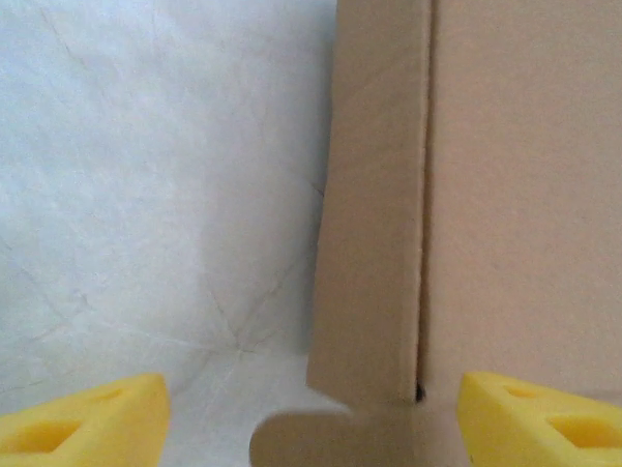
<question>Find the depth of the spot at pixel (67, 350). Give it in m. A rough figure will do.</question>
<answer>0.11 m.</answer>
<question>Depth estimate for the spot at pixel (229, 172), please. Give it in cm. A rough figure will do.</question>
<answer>14 cm.</answer>
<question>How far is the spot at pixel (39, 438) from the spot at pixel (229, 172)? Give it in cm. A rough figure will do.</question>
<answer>9 cm.</answer>
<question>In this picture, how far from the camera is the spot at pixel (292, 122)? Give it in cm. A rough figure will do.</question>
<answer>16 cm.</answer>
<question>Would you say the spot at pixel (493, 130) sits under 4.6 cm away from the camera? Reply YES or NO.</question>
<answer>NO.</answer>
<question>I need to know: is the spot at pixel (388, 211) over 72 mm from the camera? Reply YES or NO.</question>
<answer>YES.</answer>
